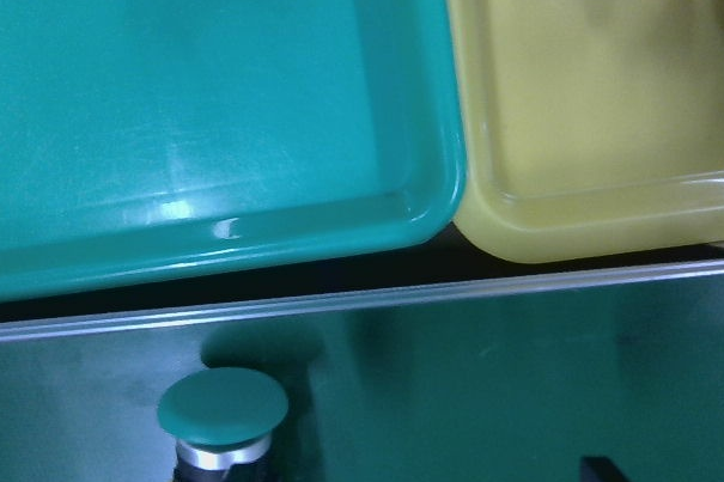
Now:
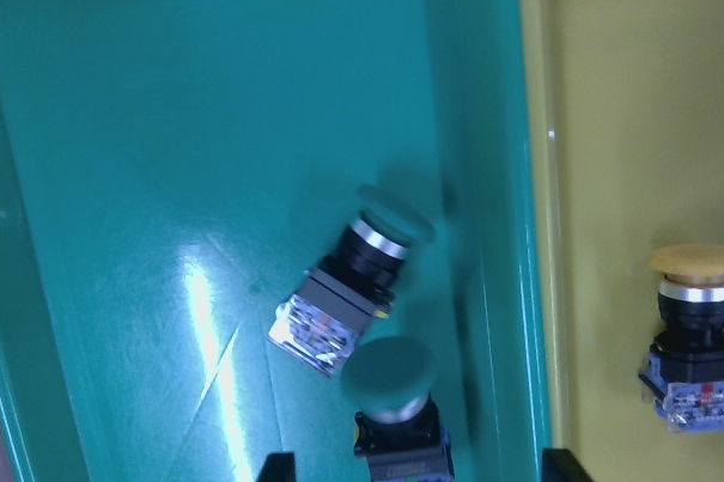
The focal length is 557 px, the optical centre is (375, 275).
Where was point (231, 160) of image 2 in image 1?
out of view
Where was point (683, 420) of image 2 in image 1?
out of view
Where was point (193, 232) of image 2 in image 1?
out of view
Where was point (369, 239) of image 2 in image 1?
out of view
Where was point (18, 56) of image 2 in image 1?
out of view
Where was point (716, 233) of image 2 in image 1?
out of view
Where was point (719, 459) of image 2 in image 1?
[661, 68]
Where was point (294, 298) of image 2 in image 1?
out of view
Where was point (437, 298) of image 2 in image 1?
out of view
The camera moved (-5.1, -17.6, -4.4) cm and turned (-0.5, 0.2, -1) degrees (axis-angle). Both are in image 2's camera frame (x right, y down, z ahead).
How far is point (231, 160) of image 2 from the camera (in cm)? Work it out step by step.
In image 1: out of view, so can't triangulate
Depth by eye ≈ 25.1 cm
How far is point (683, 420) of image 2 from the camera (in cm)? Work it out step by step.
In image 1: out of view, so can't triangulate
Depth by eye ≈ 24.0 cm
